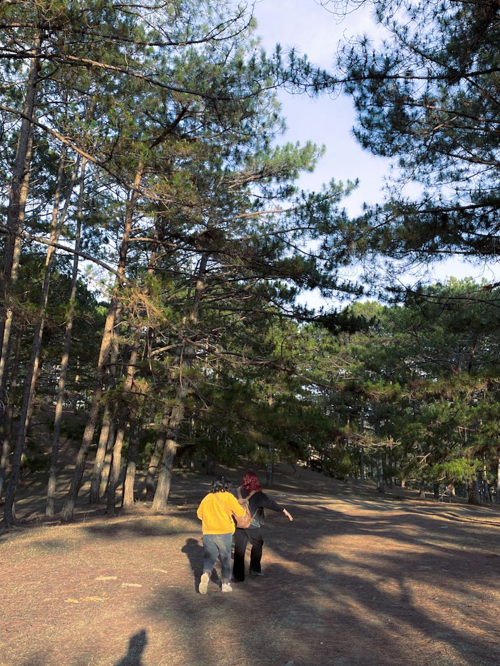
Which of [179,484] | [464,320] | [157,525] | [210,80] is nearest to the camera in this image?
[210,80]

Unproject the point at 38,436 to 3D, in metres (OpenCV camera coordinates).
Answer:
(-13.54, 6.63, 35.77)

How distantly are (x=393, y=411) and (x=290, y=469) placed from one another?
14.1 metres

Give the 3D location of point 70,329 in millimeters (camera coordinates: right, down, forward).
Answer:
(-5854, -129, 17976)

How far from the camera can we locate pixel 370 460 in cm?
3932

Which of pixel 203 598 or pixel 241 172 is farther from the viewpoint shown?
pixel 241 172

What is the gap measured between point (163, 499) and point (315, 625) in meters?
10.6

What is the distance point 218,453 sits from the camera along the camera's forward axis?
16.2 meters

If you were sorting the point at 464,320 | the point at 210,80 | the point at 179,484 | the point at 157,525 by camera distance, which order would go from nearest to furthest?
1. the point at 210,80
2. the point at 464,320
3. the point at 157,525
4. the point at 179,484

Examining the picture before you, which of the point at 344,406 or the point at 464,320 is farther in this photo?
the point at 344,406

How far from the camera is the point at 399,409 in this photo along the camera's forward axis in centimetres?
3139

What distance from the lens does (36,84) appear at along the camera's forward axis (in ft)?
39.5

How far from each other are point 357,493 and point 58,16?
3349cm

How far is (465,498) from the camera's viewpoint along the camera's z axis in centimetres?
4806

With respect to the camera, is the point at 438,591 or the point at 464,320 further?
the point at 464,320

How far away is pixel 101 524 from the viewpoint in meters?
13.5

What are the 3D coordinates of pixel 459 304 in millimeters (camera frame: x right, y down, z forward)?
(4165, -577, 10797)

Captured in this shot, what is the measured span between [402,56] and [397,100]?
69 cm

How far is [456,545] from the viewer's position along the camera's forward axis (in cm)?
1090

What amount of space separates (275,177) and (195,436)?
8676 millimetres

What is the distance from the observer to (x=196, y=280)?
1584cm

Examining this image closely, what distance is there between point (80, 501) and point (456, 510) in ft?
52.0

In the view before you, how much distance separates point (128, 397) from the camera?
13381 mm
